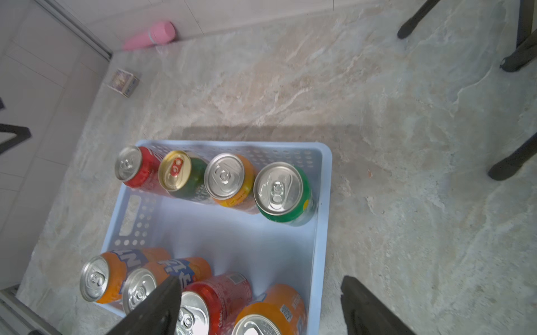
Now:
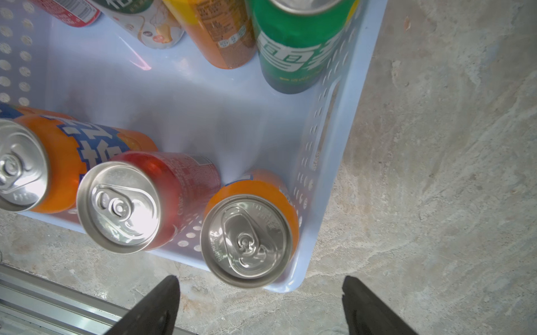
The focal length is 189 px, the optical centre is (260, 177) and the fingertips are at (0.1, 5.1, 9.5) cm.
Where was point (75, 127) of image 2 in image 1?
[170, 266]
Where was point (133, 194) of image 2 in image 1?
[195, 312]
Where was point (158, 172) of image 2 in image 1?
[209, 296]
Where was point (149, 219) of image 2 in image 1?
[202, 329]
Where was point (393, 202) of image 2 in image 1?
[405, 315]
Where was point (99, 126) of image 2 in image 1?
[180, 261]
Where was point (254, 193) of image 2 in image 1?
[262, 314]
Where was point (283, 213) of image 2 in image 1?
[279, 329]
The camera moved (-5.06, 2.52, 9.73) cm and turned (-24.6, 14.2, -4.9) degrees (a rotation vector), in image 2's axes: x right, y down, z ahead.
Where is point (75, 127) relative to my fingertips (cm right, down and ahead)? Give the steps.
In image 1: (170, 266)
Lens distortion: small, but non-square pixels can throw off triangulation
Estimated depth: about 13.9 cm
Right of the camera: about -13.6 cm
Down from the camera: about -3.5 cm
Offset = (right, down, depth) - fingertips = (-13.6, -3.5, 13.9) - (0.1, 5.1, 9.5) = (-13.7, -8.6, 4.4) cm
Between the fingers? no
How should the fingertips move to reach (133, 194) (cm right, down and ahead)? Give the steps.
In image 1: (195, 312)
Lens distortion: small, but non-square pixels can throw off triangulation
Estimated depth: about 11.5 cm
Right of the camera = (x - centre x) * depth / focal length = (133 - 260) * 11.5 / 189 = -7.7 cm
Down from the camera = (y - centre y) * depth / focal length = (194 - 177) * 11.5 / 189 = 1.0 cm
Offset = (right, down, depth) - fingertips = (-7.7, 1.0, 11.5) - (0.1, 5.1, 9.5) = (-7.8, -4.1, 2.0) cm
Between the fingers? no
